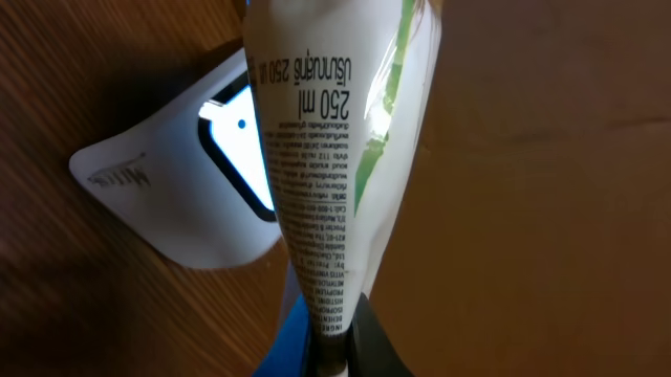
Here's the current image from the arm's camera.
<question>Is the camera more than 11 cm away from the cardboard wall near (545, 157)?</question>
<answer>Yes.</answer>
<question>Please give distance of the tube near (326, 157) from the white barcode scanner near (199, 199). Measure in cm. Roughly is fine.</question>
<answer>Approx. 10 cm.</answer>
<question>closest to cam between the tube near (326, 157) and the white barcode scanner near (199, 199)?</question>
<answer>The tube.</answer>
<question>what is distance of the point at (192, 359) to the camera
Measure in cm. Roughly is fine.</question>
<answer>Approx. 19 cm.</answer>
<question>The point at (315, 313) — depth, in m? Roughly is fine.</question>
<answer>Approx. 0.08 m.</answer>
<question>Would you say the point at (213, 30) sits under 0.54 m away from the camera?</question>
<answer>Yes.</answer>
